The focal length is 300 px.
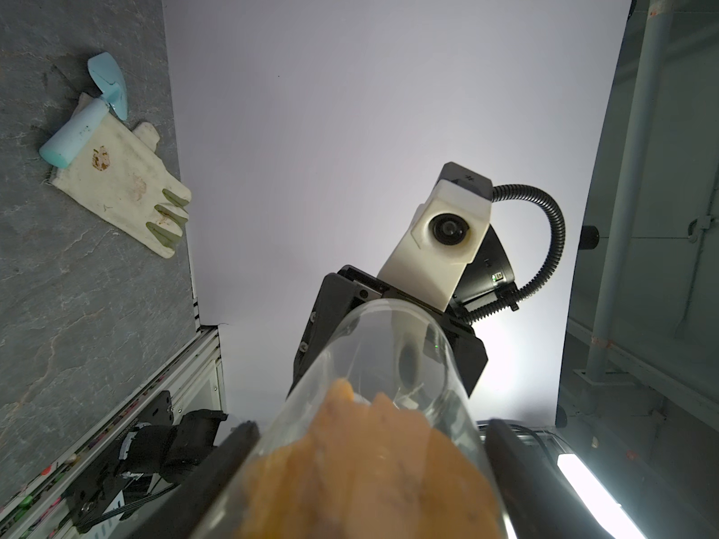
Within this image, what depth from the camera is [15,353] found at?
0.32 meters

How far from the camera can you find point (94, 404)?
0.41 metres

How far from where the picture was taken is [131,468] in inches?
17.19

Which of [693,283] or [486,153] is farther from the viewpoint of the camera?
[693,283]

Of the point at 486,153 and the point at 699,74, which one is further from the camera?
the point at 699,74

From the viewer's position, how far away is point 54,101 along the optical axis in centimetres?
35.3

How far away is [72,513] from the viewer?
380mm

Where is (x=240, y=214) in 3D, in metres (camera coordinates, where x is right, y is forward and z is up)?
(-0.270, 0.694, 0.118)

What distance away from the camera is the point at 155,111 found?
52.4cm

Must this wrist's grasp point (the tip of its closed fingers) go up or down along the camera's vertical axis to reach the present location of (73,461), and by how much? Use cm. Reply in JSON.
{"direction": "down", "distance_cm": 17.6}

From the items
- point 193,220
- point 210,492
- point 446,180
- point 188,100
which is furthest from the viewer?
point 193,220

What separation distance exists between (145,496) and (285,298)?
0.41 m

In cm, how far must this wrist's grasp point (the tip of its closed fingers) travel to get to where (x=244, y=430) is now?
3.6

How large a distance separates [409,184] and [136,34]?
0.54 meters

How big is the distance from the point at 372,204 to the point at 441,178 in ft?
1.85

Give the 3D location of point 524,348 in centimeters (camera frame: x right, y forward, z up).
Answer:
(43.6, 79.3, -19.5)

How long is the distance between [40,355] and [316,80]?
608 mm

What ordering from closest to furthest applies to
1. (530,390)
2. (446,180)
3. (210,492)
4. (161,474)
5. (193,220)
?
(210,492), (446,180), (161,474), (193,220), (530,390)

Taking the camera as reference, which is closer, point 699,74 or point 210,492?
point 210,492

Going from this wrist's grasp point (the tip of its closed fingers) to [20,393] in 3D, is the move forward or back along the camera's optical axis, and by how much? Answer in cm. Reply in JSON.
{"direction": "forward", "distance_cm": 22.8}

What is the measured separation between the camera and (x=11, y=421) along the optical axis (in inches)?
12.45

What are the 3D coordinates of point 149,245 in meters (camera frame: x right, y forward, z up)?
(-0.347, 0.506, 0.038)

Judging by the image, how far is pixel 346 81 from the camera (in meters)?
0.64

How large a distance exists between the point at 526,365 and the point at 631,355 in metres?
1.86

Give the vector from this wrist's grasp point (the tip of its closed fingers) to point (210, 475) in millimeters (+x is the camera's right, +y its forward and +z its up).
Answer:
(-37, -24, 4)

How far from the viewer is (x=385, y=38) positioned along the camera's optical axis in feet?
2.04

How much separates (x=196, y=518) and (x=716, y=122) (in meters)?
3.11
